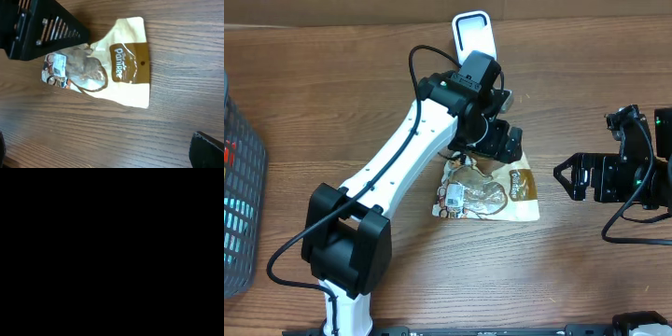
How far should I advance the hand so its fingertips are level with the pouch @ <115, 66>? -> roughly 9.1 inches
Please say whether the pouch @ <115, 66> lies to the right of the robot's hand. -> yep
